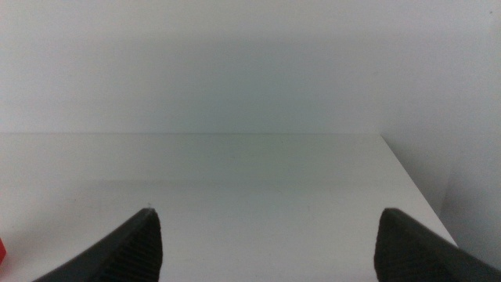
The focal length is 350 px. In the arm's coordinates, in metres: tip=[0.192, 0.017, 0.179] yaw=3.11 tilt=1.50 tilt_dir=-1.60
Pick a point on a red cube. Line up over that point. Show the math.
Red cube: pixel (2, 250)
Spot straight below the gripper: below the image
Error right in the image ~ -0.264 m
Error up in the image ~ 0.193 m
Image right, in the arm's axes = (cos(yaw), sin(yaw)) = (cos(3.11), sin(3.11)) = (-1.000, 0.032)
Image up, in the arm's axes = (-sin(yaw), cos(yaw)) = (-0.032, -1.000)
Move = error right * image right + error up * image up = -0.264 * (-1.000, 0.032) + 0.193 * (-0.032, -1.000) = (0.258, -0.201) m
Goal = tip + move = (0.192, 0.017) + (0.258, -0.201) = (0.450, -0.184) m
Distance to move = sqrt(0.258**2 + (-0.201)**2) = 0.327 m
Already lined up (within 0.02 m)? 0.327 >= 0.02, so no
